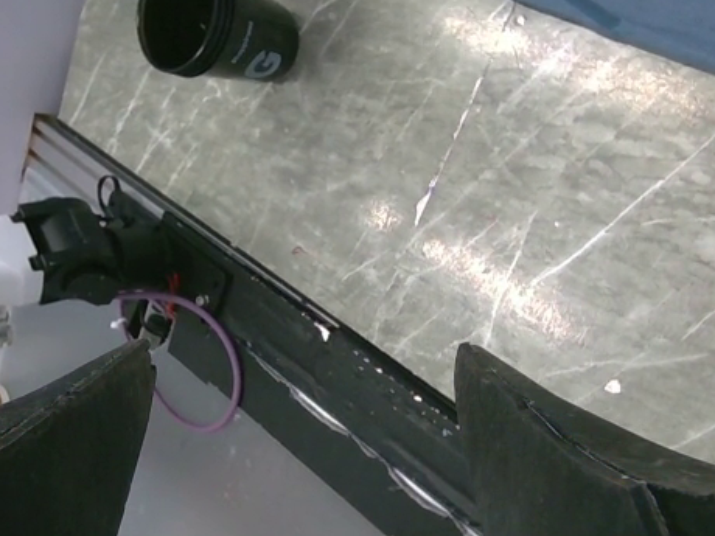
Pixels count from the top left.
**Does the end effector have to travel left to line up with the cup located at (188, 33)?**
yes

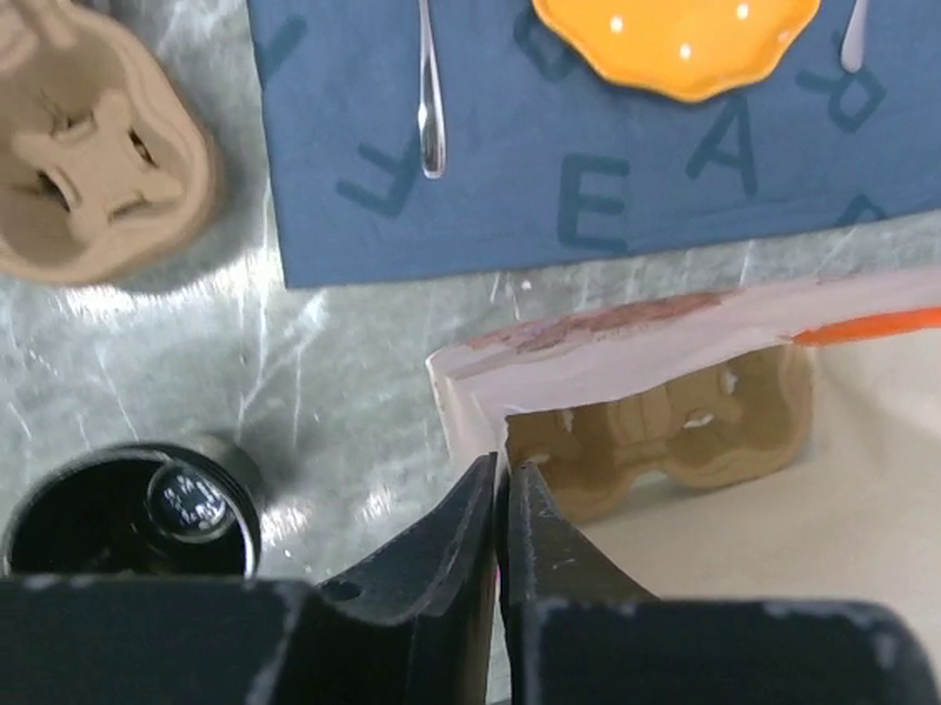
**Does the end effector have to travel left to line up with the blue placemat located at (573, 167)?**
no

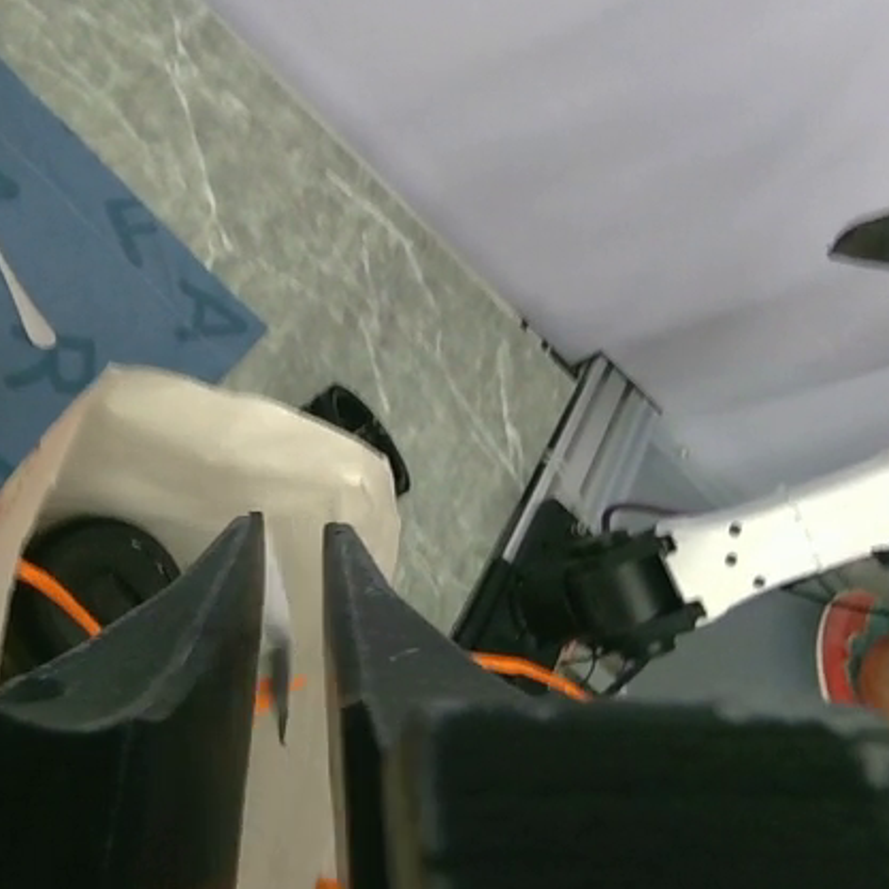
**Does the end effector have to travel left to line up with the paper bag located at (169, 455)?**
yes

